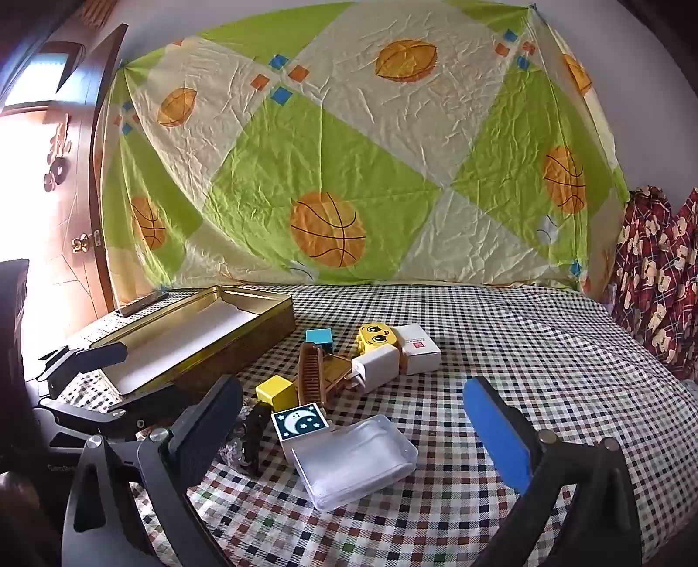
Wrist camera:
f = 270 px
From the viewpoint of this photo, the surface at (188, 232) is 22.7 inches away.
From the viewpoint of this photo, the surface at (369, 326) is 13.2 inches away.
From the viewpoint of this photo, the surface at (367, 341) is 11.8 inches away.
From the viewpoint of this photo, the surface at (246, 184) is 20.0 inches away.
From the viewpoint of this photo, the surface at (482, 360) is 11.7 inches away.
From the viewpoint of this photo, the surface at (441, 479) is 6.1 inches away.
